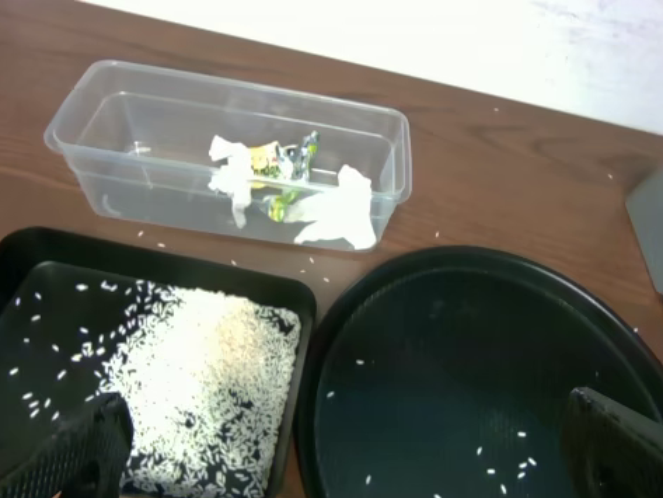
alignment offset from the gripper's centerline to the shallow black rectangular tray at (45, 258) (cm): 27 left, then 11 down
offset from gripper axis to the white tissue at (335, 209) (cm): 1 left, then 8 down
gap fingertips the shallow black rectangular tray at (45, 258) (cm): 42
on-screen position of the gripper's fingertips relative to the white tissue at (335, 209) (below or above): below
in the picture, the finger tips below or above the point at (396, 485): above
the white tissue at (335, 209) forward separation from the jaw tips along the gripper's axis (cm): 34
